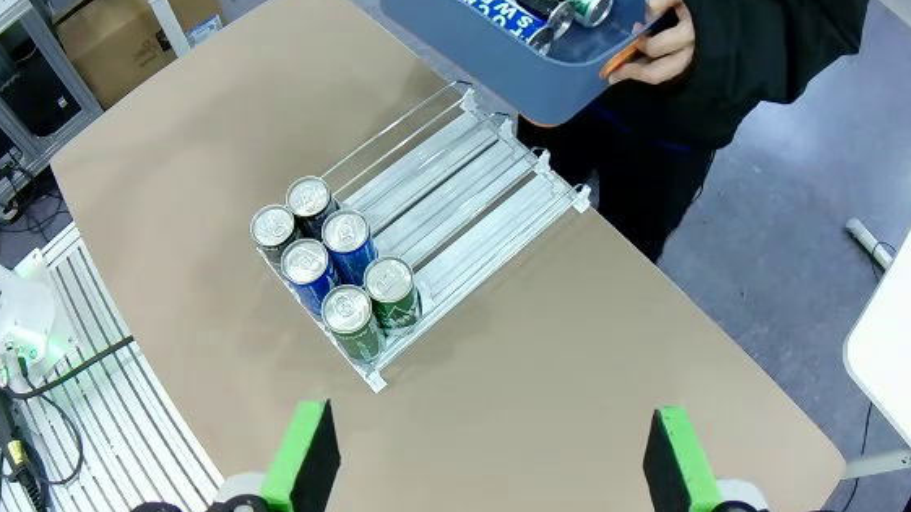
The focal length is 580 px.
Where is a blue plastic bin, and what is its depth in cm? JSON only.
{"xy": [549, 90], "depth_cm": 54.9}
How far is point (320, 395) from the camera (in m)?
0.68
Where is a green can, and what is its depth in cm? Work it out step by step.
Pixel: (390, 285)
Opposite edges: (373, 299), (415, 287)
Span in the image = √((415 − 373)² + (299 − 287)²) = 44 px
Real span ≈ 4.5 cm
Depth = focal length × real span / span in the image = 580 × 4.5 / 44 = 59.3 cm
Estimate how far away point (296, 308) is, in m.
0.72
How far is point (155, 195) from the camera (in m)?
0.79
